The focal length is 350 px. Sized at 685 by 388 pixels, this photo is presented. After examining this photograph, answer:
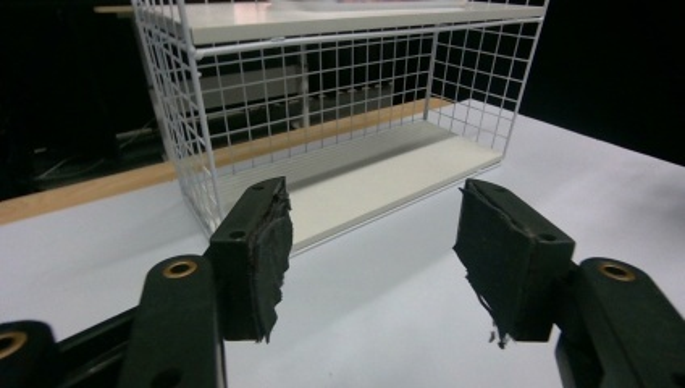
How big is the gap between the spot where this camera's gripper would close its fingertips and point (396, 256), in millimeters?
227

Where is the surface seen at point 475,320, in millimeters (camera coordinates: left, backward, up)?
(-105, -270, -99)

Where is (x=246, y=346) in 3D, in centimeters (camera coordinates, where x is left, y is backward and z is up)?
(6.7, -24.8, -10.9)

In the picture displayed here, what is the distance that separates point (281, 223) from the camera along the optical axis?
95 mm

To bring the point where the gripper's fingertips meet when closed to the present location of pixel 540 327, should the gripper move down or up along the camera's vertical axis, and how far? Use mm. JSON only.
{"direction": "down", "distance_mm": 24}

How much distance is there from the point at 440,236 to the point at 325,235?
11.6 cm

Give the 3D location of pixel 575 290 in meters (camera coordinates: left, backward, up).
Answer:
(-0.046, -0.067, -0.019)

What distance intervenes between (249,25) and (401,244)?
0.759ft

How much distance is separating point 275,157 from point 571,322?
0.423 meters

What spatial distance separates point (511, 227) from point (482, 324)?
0.727 ft

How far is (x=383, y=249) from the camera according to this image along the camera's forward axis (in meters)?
0.336

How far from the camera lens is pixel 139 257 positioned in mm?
319

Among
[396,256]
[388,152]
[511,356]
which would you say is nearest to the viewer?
[511,356]

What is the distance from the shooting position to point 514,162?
49.9 centimetres

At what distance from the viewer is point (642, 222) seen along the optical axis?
38.4cm

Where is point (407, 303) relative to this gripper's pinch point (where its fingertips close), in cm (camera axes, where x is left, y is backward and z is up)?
(-4.4, -17.0, -8.2)

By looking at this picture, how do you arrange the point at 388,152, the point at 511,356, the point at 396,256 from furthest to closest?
the point at 388,152
the point at 396,256
the point at 511,356

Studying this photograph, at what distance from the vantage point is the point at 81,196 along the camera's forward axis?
0.413 meters

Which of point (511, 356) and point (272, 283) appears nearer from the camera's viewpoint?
point (272, 283)

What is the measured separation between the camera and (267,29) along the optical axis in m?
0.224

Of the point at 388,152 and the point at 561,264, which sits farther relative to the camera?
the point at 388,152

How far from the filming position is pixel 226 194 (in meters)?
0.384

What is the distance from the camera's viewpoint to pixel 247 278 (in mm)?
74

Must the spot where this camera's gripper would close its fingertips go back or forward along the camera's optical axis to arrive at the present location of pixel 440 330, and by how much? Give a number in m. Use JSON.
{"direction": "forward", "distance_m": 0.150}

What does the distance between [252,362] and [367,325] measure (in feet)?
0.282

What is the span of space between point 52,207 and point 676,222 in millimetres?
702

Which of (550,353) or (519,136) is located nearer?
(550,353)
